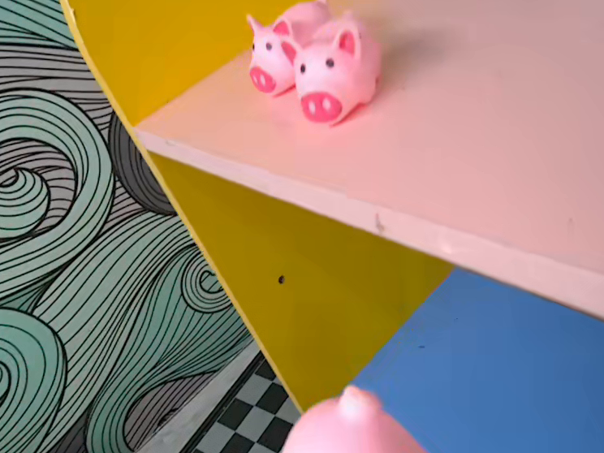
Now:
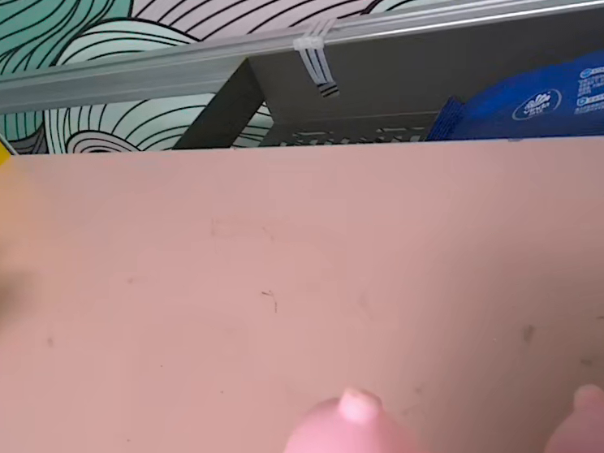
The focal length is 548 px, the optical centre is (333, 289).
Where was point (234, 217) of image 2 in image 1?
out of view
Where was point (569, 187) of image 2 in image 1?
out of view
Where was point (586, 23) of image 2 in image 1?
out of view
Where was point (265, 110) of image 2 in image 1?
out of view
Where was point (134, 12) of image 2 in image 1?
out of view
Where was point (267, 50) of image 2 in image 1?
out of view
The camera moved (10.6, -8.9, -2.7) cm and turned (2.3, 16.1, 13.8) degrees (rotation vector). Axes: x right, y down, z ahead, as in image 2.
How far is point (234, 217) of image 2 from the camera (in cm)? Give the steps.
Same point in image 1: out of view, so can't triangulate
Depth: about 24.3 cm
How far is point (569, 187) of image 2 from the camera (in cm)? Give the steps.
Same point in image 1: out of view, so can't triangulate
Depth: about 18.7 cm
